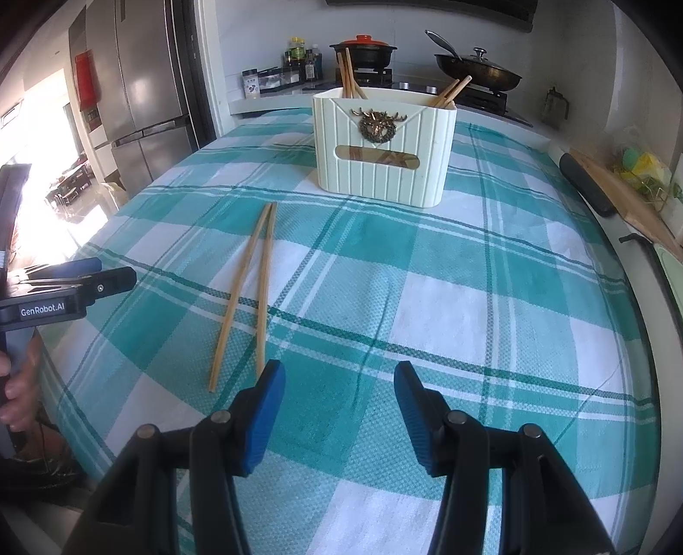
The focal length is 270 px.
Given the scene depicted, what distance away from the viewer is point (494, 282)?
8.71 inches

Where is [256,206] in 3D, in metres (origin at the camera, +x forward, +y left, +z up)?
(0.314, 0.106, 0.090)

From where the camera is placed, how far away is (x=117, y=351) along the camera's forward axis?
174 mm

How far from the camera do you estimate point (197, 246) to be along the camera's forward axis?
0.876 feet

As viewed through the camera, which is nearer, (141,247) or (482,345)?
(482,345)

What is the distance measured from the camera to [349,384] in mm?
164

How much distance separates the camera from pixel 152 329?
0.631 feet

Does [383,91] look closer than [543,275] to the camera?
No

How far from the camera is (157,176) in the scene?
103.7 cm

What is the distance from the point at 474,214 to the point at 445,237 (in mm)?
72

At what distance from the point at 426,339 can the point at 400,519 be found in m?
0.128

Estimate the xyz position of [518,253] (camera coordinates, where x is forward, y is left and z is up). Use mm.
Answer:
(248, -196, 30)

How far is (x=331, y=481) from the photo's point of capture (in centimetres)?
12.0

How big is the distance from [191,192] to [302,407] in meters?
0.376

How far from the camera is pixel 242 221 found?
29.5 cm

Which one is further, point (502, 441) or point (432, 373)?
point (432, 373)

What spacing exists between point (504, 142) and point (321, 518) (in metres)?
0.793

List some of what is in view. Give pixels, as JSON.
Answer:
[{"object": "cutting board", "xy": [623, 198]}, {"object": "wok", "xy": [476, 69]}]
